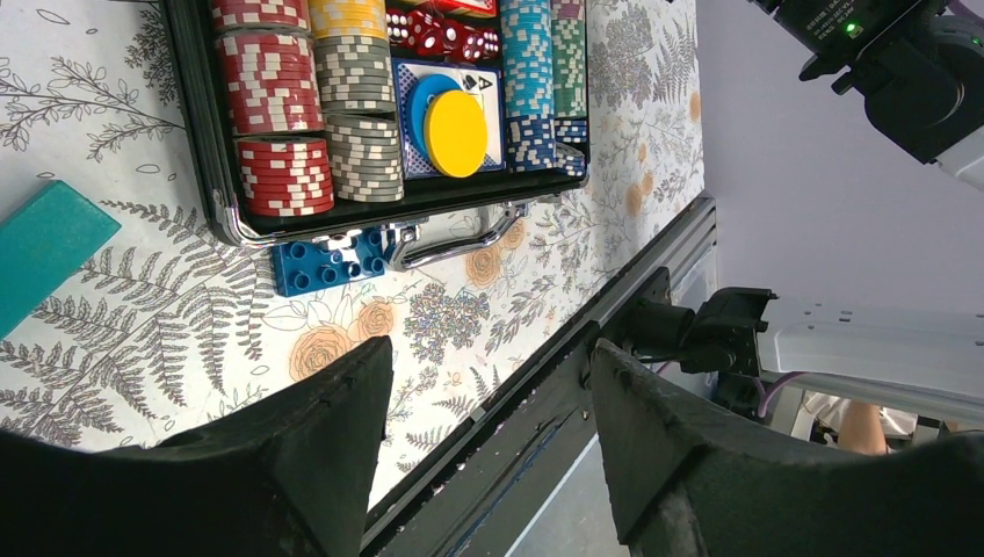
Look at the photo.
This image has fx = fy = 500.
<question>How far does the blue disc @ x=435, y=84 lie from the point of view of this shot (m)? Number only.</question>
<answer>0.284</answer>
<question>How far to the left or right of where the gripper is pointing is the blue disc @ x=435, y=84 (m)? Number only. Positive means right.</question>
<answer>-0.032</answer>
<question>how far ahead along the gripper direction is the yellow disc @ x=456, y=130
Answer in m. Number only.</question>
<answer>0.176</answer>
